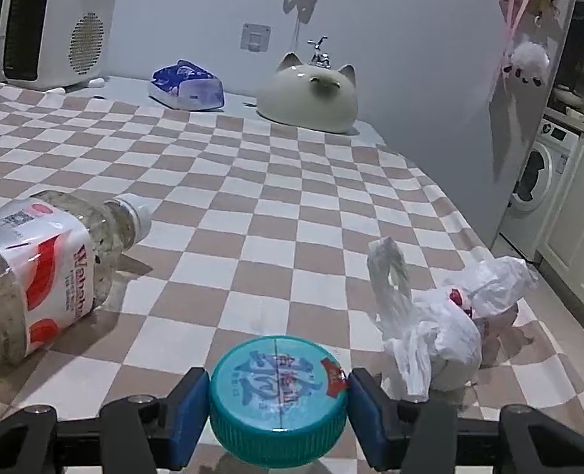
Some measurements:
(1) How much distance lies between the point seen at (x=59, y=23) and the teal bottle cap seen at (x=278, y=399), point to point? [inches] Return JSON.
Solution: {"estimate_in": 28.1}
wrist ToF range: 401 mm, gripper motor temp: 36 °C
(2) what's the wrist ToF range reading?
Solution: The wrist ToF range reads 401 mm.
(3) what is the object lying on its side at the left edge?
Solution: a clear plastic bottle
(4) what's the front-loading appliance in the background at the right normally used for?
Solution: It's normally used for washing clothes.
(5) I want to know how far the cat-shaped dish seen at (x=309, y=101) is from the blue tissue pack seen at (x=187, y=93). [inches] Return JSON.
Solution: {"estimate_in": 7.7}
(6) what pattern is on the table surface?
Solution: brown and white checks
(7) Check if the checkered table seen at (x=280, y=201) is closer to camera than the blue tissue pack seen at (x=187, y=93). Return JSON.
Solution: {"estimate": true}
